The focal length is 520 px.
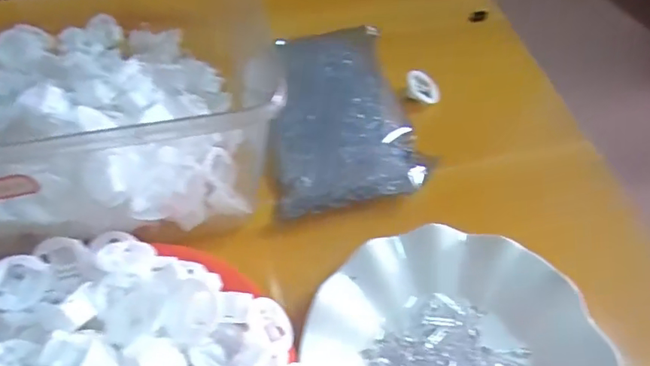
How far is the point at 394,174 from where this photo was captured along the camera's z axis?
15.40 inches

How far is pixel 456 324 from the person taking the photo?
1.109 ft

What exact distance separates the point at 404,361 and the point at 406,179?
132 millimetres

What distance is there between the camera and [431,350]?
0.323m

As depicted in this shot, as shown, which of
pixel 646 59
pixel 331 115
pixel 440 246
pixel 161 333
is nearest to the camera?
pixel 161 333

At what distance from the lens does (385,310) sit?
343 millimetres

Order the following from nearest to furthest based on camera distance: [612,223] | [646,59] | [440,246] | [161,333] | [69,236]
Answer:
[161,333]
[69,236]
[440,246]
[612,223]
[646,59]

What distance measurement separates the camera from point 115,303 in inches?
11.32

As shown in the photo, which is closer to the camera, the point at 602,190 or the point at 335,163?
the point at 335,163

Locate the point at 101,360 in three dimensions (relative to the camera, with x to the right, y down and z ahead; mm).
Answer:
(-106, 84, 246)

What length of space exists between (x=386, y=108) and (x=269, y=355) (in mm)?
228

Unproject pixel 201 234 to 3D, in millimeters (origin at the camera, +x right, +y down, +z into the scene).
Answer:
(-85, 36, 362)

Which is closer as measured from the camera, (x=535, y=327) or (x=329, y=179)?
(x=535, y=327)

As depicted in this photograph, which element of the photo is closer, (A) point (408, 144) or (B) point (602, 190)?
(A) point (408, 144)

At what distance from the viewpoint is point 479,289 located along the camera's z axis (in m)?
0.354

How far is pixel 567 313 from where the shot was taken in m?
0.328

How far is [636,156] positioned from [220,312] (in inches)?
65.11

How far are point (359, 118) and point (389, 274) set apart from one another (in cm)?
12.9

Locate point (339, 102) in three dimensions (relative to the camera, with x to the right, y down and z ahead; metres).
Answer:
(0.012, -0.065, 0.420)

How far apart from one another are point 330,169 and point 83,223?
0.169 m

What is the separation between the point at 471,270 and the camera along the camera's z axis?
356 millimetres

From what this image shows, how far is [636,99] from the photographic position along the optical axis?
158.2cm
